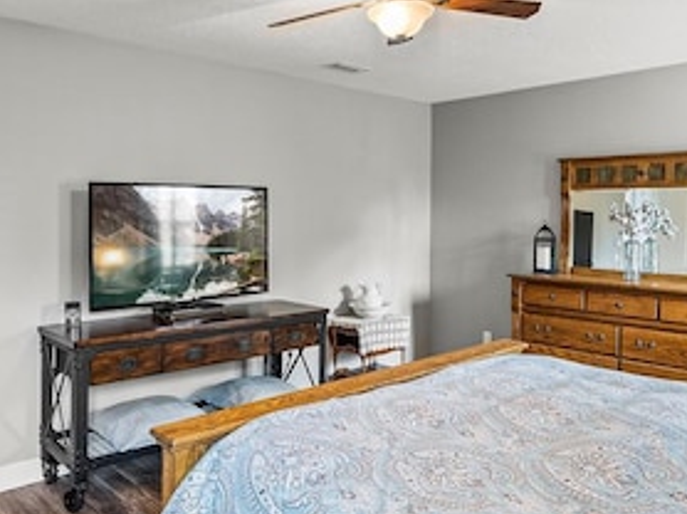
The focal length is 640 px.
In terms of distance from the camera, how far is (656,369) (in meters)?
4.42

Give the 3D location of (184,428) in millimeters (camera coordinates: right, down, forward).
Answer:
(-516, 543, 2057)

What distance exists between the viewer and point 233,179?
4.68 meters

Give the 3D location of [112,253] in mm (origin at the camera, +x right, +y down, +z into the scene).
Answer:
(-1393, -32, 3793)

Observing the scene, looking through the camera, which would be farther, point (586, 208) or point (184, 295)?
point (586, 208)

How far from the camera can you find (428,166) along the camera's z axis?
6.31 meters

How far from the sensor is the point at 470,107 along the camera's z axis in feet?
19.5

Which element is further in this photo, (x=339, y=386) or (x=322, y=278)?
(x=322, y=278)

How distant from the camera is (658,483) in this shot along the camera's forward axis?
1.77m

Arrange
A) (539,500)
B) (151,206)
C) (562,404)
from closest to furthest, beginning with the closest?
(539,500) < (562,404) < (151,206)

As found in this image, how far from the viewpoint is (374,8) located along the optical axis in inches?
102

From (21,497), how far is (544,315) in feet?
12.2

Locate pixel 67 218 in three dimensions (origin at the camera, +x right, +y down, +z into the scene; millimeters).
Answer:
(-1676, -241, 3812)

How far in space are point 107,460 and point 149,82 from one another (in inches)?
93.5

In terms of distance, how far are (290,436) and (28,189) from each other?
2.57 metres

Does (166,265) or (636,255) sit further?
(636,255)

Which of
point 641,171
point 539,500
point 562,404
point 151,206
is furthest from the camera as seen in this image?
point 641,171

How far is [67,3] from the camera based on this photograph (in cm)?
322

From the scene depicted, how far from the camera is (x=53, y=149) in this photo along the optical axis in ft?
12.3

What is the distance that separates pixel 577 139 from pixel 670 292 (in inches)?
59.2

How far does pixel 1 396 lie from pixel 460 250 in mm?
4022

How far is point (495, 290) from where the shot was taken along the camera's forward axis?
581 centimetres

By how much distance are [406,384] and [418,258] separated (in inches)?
145
